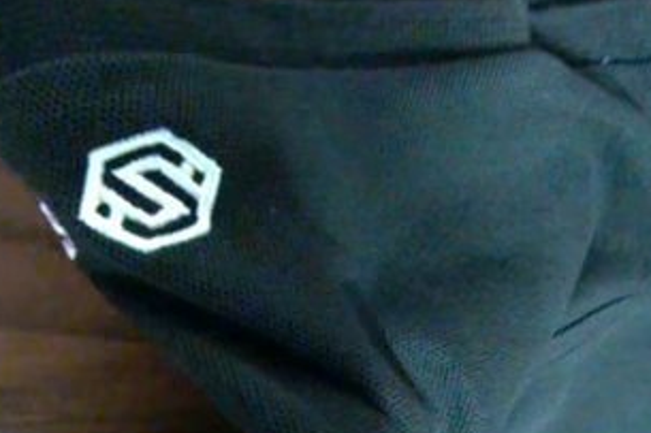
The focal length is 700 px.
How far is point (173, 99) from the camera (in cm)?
11.5
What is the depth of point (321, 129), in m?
0.130
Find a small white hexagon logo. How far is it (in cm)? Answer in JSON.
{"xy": [152, 178], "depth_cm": 11.4}
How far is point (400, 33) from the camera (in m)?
0.133
